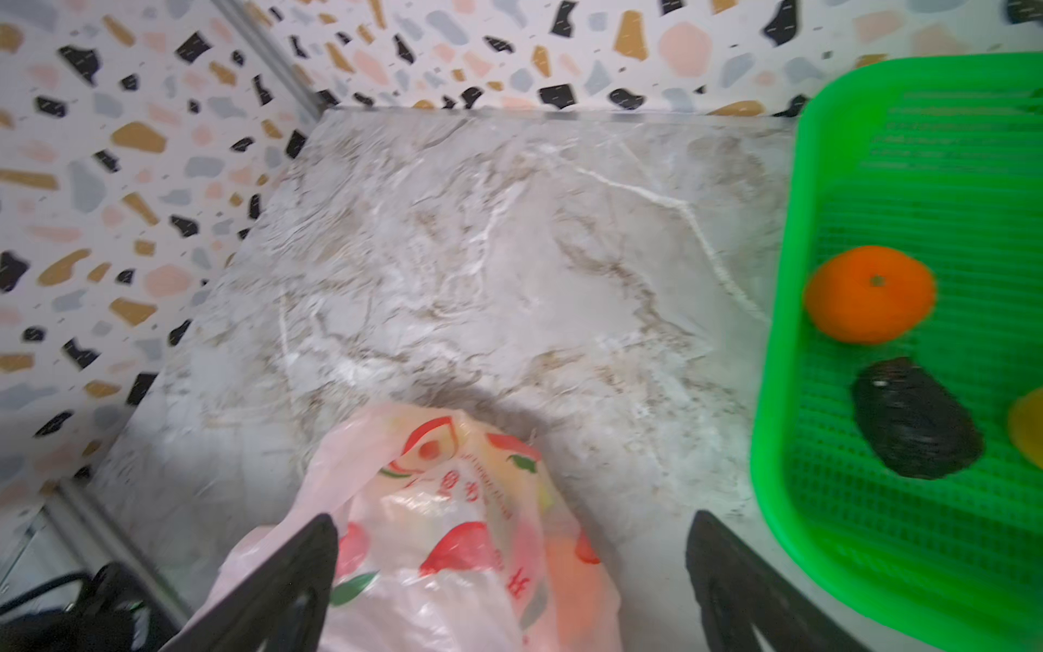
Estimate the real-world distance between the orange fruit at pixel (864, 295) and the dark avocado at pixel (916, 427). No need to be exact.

Roughly 4 in.

